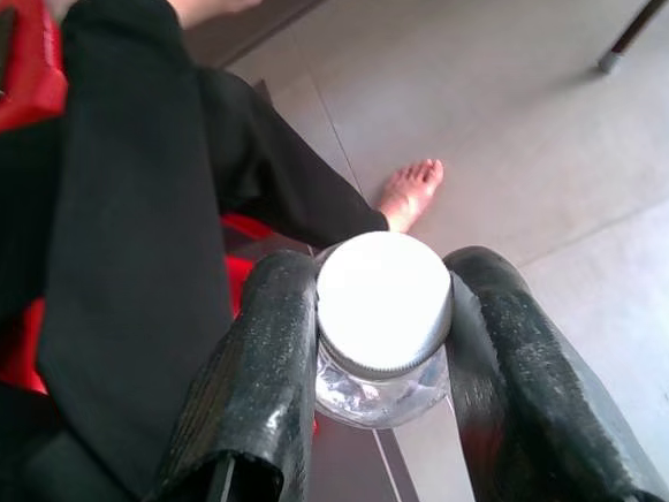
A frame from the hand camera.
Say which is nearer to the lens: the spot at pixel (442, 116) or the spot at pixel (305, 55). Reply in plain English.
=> Looks like the spot at pixel (442, 116).
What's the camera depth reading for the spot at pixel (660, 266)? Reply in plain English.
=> It's 24.7 in away.
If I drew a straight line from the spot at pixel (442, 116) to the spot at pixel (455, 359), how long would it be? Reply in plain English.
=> Around 32.2 in.
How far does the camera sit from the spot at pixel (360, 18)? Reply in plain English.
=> The spot at pixel (360, 18) sits about 38.3 in away.
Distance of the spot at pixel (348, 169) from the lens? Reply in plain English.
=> Depth: 35.2 in.
